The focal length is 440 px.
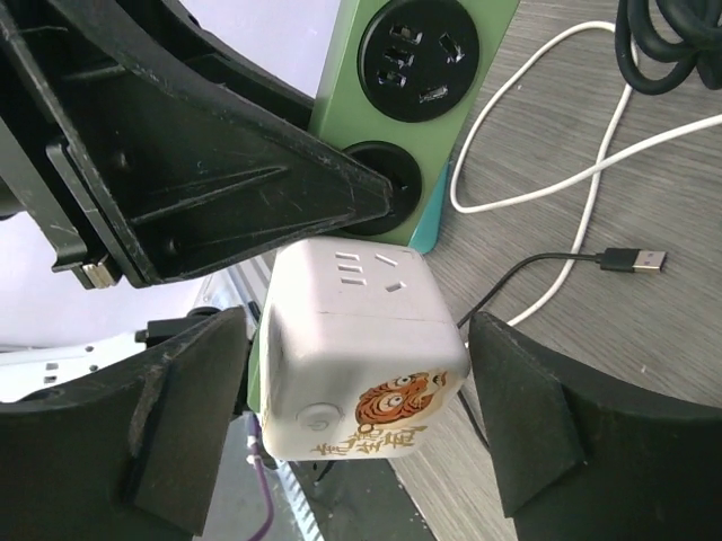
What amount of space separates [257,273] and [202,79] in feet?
1.520

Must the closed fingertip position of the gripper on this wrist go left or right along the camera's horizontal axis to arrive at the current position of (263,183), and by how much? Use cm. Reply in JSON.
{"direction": "left", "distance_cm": 2.8}

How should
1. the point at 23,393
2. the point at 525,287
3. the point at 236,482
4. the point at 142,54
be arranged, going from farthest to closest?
the point at 236,482
the point at 23,393
the point at 525,287
the point at 142,54

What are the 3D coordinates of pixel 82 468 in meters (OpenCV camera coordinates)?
(-0.042, 0.030, 0.066)

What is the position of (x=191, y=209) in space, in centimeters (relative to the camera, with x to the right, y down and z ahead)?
(-5.4, -1.9, 13.8)

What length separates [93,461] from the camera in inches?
2.70

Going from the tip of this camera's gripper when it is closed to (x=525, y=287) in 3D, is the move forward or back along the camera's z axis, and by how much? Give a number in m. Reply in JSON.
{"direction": "forward", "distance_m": 0.135}

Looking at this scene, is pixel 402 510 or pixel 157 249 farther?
pixel 402 510

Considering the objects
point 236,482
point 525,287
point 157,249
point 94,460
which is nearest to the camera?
point 94,460

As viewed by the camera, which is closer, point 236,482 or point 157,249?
point 157,249

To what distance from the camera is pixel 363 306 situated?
0.131m

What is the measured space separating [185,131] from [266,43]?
48.5cm

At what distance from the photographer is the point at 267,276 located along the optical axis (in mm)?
548

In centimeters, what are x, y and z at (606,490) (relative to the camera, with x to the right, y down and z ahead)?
(3.8, 3.5, 6.9)

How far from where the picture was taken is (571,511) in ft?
0.263

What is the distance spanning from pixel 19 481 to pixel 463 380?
107 mm

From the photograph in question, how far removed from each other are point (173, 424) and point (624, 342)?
0.228 metres

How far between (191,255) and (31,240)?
0.546 meters

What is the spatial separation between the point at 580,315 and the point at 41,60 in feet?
0.863

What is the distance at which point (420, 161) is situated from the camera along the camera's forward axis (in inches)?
5.91

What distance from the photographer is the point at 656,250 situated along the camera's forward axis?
231 millimetres

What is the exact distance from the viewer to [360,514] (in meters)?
0.351

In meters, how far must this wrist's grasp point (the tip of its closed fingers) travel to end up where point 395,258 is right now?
0.026

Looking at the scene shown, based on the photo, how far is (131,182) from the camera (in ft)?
0.410

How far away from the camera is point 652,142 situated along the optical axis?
22.7 centimetres

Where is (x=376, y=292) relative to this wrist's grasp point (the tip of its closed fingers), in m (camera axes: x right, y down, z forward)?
(0.007, -0.011, -0.012)

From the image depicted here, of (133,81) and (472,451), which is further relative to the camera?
(472,451)
